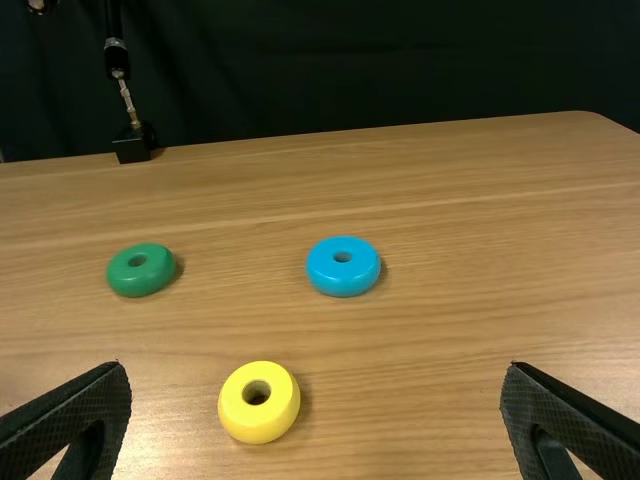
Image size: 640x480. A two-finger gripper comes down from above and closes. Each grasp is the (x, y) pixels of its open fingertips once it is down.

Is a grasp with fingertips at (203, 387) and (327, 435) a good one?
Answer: Yes

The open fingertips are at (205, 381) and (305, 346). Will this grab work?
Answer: No

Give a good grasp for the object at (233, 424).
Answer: [[204, 430], [315, 389]]

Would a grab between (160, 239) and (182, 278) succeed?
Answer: No

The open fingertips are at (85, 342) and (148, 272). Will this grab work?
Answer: No

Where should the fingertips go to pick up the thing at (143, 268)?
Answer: [[98, 293], [186, 258]]

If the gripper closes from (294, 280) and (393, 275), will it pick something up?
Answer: Yes

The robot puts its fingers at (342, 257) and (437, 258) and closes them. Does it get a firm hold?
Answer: No

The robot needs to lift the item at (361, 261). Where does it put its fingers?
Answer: [[295, 273], [392, 270]]

